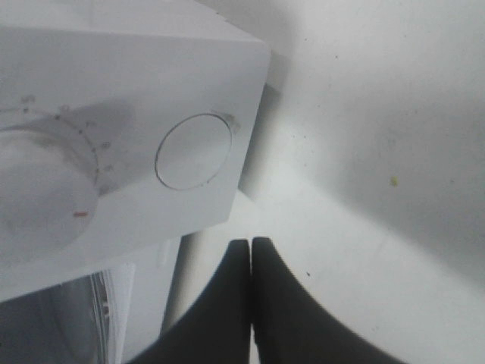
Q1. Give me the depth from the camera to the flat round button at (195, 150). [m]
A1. 0.141 metres

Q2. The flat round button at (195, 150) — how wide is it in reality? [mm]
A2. 32 millimetres

